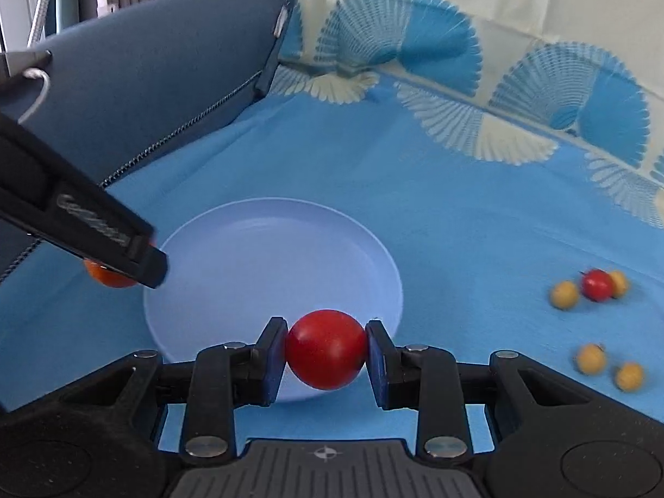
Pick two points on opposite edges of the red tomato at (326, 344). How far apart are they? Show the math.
True size: about 2.6 cm
Opposite edges: (326, 309), (326, 390)
Size in the image = 390 - 309 = 81 px
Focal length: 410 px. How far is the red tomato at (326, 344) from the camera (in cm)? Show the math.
Depth = focal length * true size / size in the image = 410 * 2.6 / 81 = 13.2 cm
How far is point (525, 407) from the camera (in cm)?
6.5
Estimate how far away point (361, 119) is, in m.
0.514
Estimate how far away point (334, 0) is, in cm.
52.9
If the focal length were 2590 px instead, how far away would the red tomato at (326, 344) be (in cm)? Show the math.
Depth = focal length * true size / size in the image = 2590 * 2.6 / 81 = 83.1 cm
